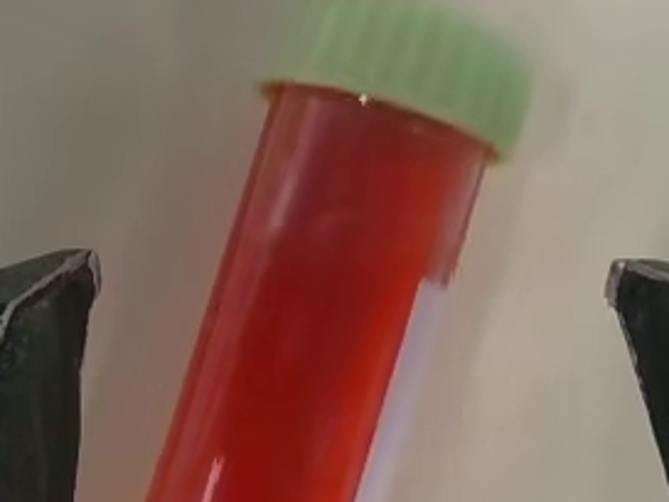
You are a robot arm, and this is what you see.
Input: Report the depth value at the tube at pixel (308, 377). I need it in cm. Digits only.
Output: 12.3
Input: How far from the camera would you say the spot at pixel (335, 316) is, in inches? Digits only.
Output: 4.9
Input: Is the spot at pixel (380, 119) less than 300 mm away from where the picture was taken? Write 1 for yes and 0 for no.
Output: 1
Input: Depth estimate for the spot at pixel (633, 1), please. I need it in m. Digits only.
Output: 0.146
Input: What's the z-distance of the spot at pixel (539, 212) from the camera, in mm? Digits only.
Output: 141
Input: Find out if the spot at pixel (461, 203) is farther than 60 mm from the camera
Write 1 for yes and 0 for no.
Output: 1
